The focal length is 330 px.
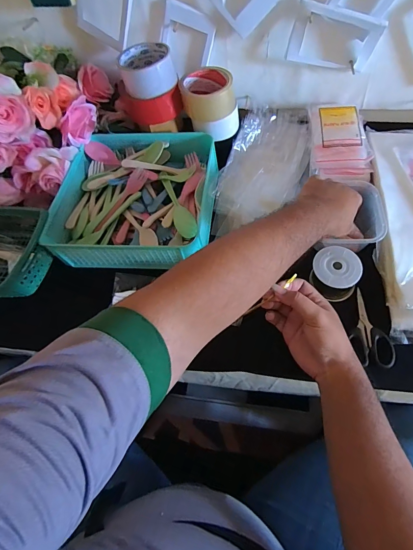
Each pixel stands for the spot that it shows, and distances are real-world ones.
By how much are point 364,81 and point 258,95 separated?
0.204 m

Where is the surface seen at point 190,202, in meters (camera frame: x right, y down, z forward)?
(-0.024, -0.126, 0.549)

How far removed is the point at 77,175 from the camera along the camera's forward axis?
595mm

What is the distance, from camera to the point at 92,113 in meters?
0.579

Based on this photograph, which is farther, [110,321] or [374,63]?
[374,63]

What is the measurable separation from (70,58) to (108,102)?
0.300ft

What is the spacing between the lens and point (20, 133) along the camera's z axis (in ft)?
1.721

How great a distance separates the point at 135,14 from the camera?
53.9cm

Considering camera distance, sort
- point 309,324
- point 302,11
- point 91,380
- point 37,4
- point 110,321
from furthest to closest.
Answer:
point 37,4 > point 302,11 > point 309,324 > point 110,321 > point 91,380

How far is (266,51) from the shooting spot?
538 millimetres

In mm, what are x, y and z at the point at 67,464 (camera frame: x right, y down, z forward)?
(-81, 112, 221)

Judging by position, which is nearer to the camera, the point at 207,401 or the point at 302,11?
the point at 302,11

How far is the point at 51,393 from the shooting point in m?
0.234

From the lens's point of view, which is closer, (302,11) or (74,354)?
(74,354)

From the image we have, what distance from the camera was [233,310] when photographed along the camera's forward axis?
1.057ft

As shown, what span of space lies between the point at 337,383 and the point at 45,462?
0.295m

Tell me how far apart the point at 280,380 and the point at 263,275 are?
247mm

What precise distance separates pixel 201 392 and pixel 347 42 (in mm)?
878

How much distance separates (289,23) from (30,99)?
43.1 cm

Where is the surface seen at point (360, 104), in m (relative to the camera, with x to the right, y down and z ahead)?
(0.309, -0.342, 0.587)

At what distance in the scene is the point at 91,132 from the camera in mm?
609

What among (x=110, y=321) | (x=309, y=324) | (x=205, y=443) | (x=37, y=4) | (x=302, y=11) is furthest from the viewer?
(x=205, y=443)

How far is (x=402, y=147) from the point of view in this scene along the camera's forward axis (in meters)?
0.538
